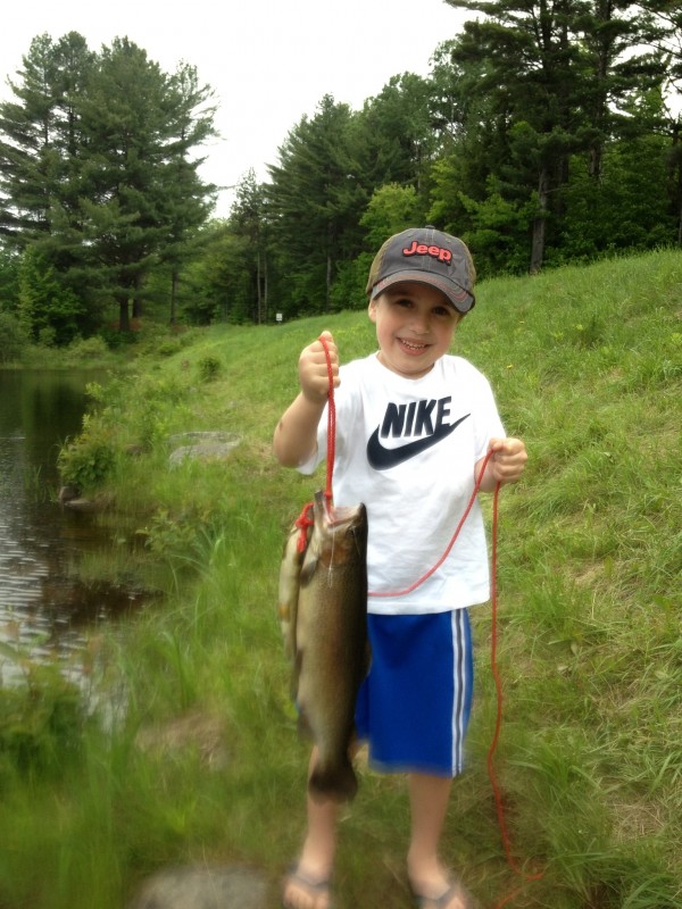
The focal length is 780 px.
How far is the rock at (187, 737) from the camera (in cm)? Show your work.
Endpoints: (136, 735), (227, 756)
True size ≈ 37.1 cm
Size in the image = sqrt((227 - 136)^2 + (756 - 735)^2) = 93 px
Depth = focal length * true size / size in the image = 780 * 37.1 / 93 = 311.2 cm
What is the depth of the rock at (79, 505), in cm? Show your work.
Endpoints: (63, 504), (96, 504)
True size ≈ 35.1 cm
Size in the image = 96 - 63 = 33 px
Depth = focal length * true size / size in the image = 780 * 35.1 / 33 = 829.6 cm
